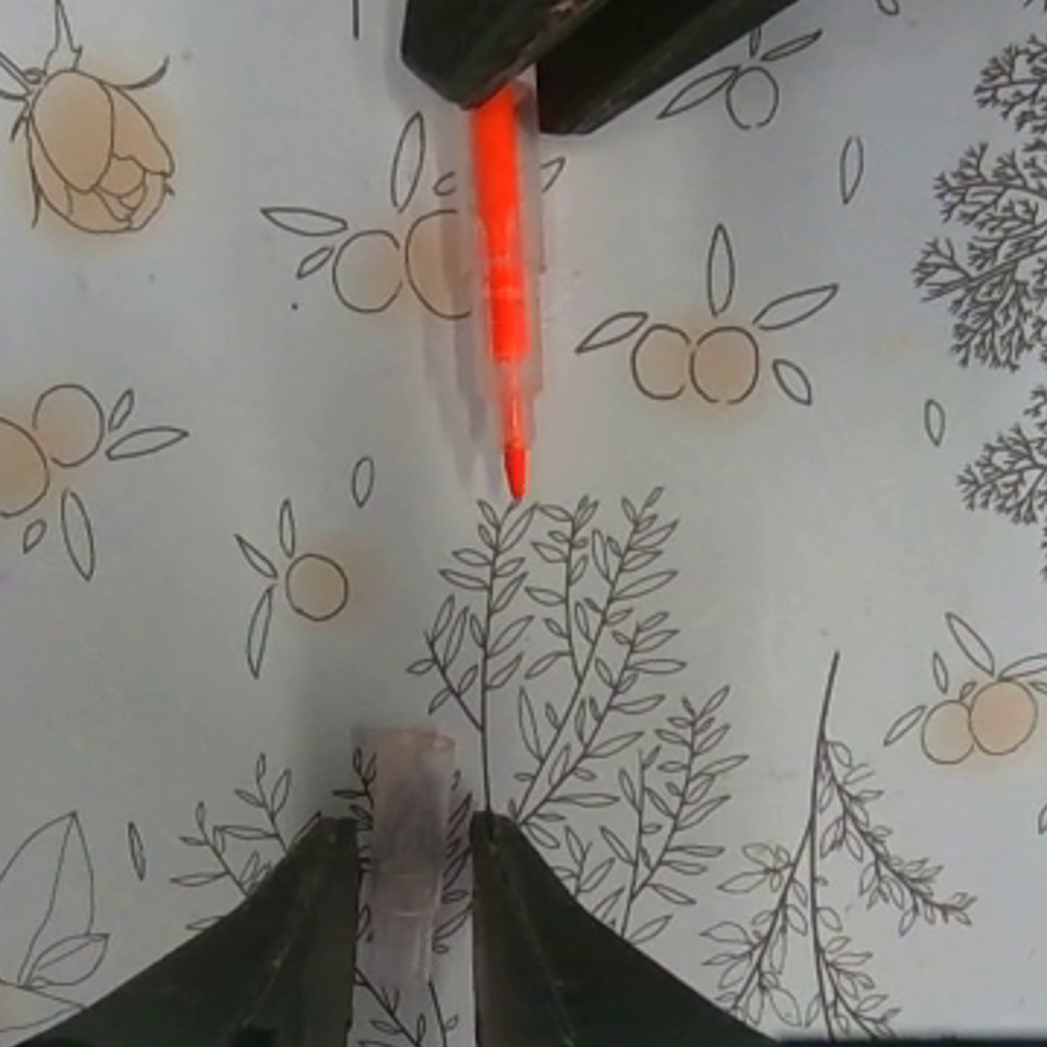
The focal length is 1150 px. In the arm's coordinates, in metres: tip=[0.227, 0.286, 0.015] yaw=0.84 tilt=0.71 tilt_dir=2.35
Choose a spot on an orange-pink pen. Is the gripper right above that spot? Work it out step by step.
Orange-pink pen: pixel (494, 121)
Where the gripper would land: (409, 832)
Offset right in the image ≈ 0.010 m
Offset up in the image ≈ 0.087 m
Image right, in the arm's axes = (cos(yaw), sin(yaw)) = (cos(0.84), sin(0.84)) = (0.667, 0.745)
Image up, in the arm's axes = (-sin(yaw), cos(yaw)) = (-0.745, 0.667)
Move = offset right × image right + offset up × image up = 0.010 × (0.667, 0.745) + 0.087 × (-0.745, 0.667) = (-0.058, 0.065) m
New position = tip + move = (0.227, 0.286) + (-0.058, 0.065) = (0.169, 0.351) m
Distance to move = √((-0.058)² + 0.065²) = 0.087 m
Lined up (within 0.02 m)? 0.087 ≥ 0.02, so no
